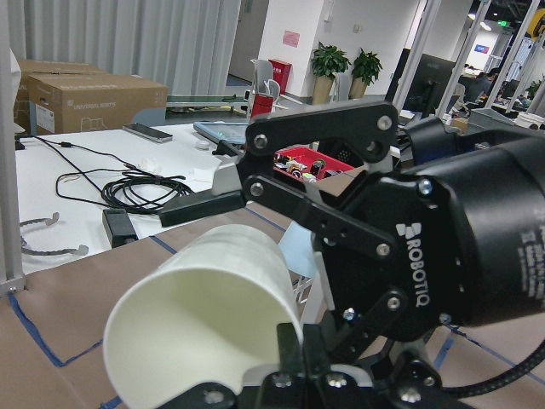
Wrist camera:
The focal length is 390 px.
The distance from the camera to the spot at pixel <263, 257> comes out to 17.6 cm.
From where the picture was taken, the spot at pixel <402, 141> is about 21.1 cm away.
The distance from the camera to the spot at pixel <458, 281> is 15.9 cm.
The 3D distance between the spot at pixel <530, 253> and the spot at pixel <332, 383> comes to 8.9 cm.
